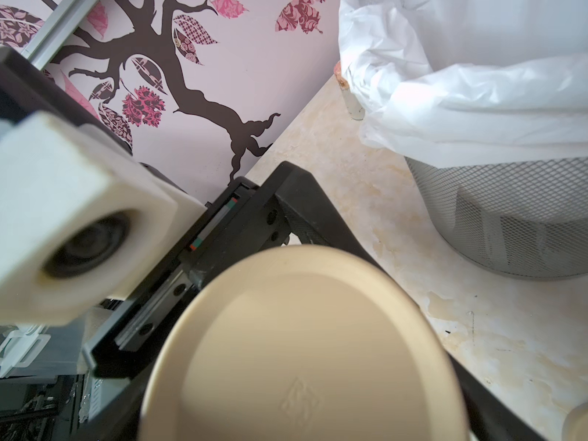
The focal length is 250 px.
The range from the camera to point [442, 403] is 0.063m.
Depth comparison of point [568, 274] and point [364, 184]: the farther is point [364, 184].
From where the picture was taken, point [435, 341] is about 0.069m away.
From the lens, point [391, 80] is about 0.126m away.
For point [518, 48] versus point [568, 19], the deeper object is point [518, 48].
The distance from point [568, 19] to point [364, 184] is 0.300m.
